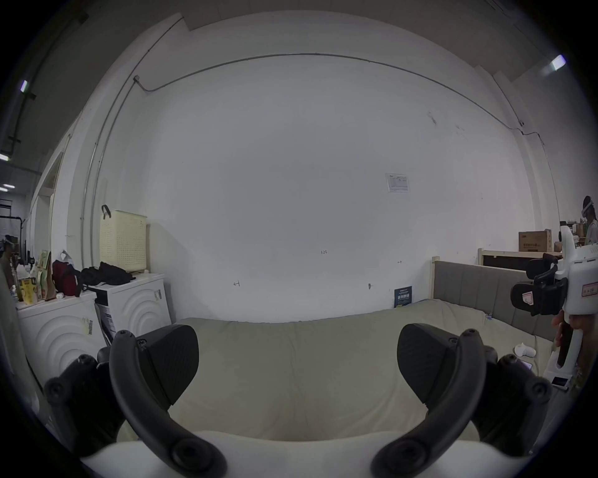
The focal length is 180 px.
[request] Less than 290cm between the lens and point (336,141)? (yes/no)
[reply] yes
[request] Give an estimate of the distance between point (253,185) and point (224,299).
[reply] 877mm
